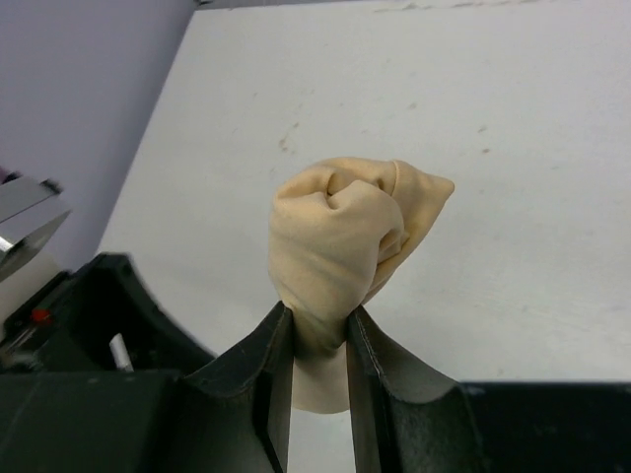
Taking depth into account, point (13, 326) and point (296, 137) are 42.1 cm apart.
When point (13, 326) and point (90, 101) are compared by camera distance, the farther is point (90, 101).
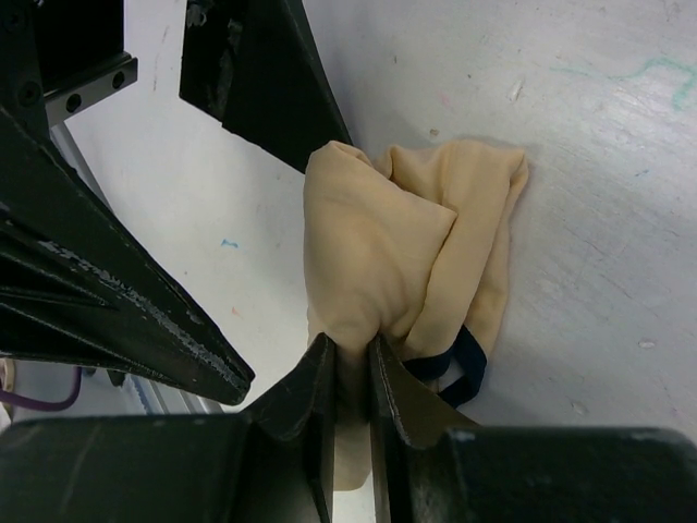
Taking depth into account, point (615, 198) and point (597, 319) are 3.2 cm apart.
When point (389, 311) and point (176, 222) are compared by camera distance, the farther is point (176, 222).
